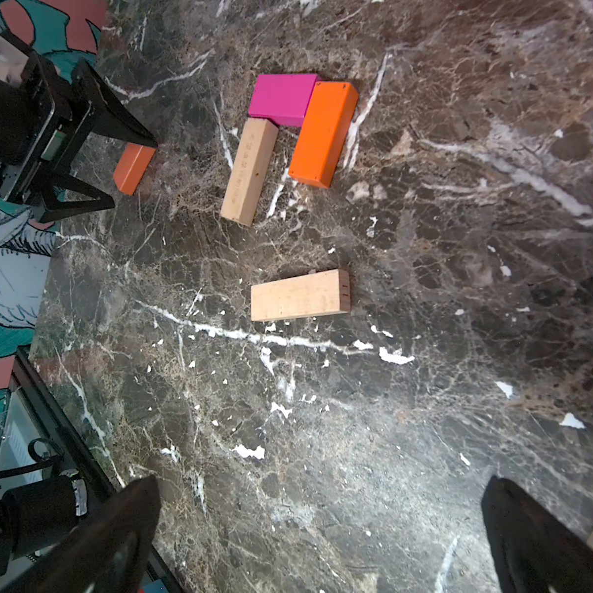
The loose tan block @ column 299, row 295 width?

2.6 centimetres

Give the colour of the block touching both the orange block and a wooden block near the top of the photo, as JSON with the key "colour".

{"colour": "magenta"}

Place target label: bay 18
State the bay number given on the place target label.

Bay 18

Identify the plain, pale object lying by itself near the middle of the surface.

It is a rectangular wooden block.

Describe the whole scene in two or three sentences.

Several rectangular blocks, some painted and some plain wood, lie on a dark brown marbled surface with white veins and chips. Three of them are grouped together near the top, while another lies alone near the middle. Black mechanical parts are visible at the left, and two dark, blurry shapes intrude at the bottom corners.

